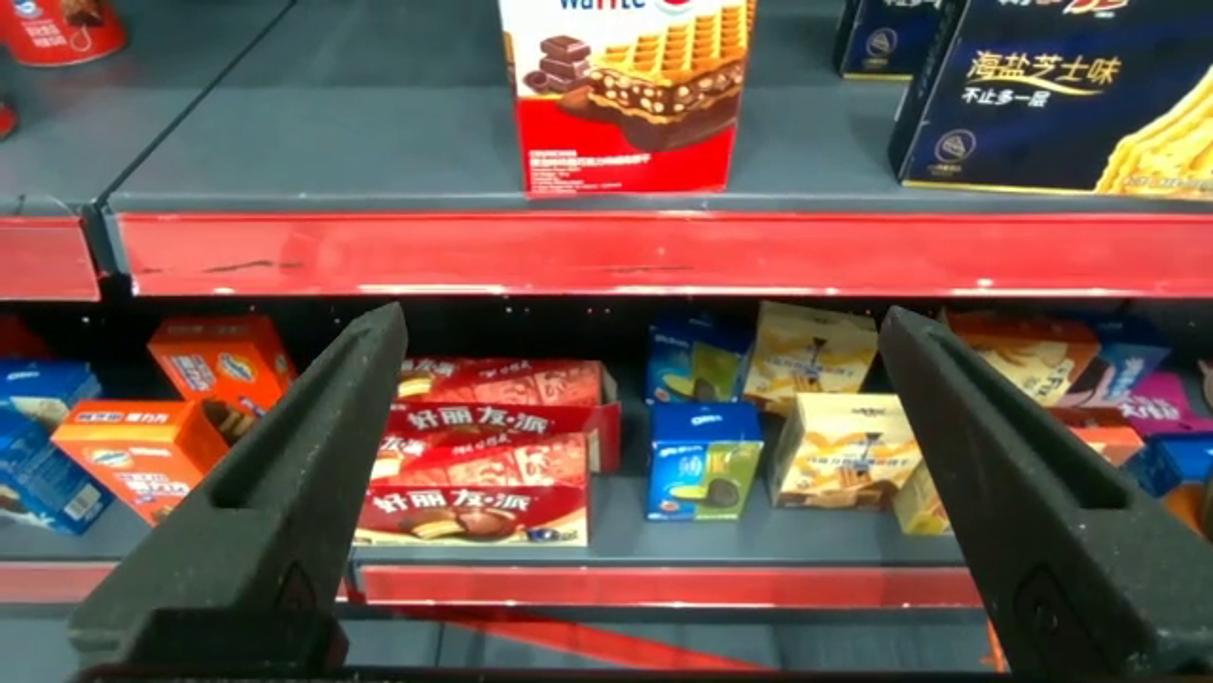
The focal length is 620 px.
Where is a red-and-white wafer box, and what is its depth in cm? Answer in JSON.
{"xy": [624, 93], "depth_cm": 22.9}
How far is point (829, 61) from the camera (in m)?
0.361
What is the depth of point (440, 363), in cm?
55.9
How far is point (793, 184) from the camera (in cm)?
27.0
